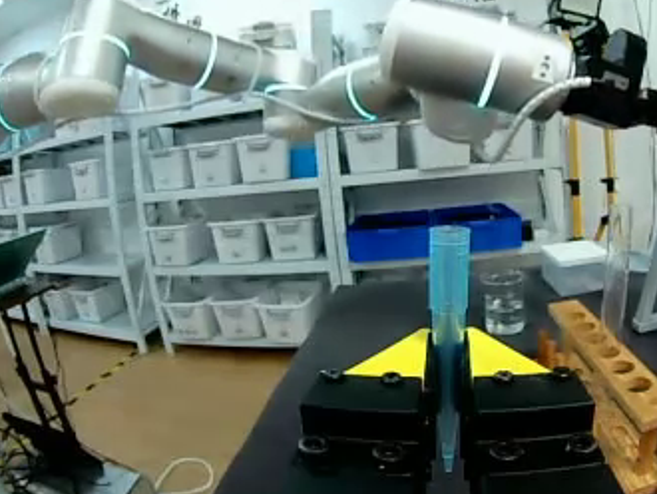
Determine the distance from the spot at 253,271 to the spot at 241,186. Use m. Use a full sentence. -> The segment joining the spot at 253,271 and the spot at 241,186 has a length of 0.45 meters.
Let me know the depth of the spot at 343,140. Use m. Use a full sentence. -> The photo places the spot at 343,140 at a depth of 2.09 meters.
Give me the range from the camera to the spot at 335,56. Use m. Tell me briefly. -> The depth of the spot at 335,56 is 2.27 meters.
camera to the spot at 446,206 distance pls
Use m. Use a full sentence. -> The spot at 446,206 lies at roughly 2.47 meters from the camera.
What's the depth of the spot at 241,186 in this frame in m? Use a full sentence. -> From the lens, the spot at 241,186 is about 2.13 meters away.
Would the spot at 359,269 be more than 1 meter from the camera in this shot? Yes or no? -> Yes.
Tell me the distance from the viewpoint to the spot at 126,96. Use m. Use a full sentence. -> From where the picture was taken, the spot at 126,96 is about 2.35 meters away.
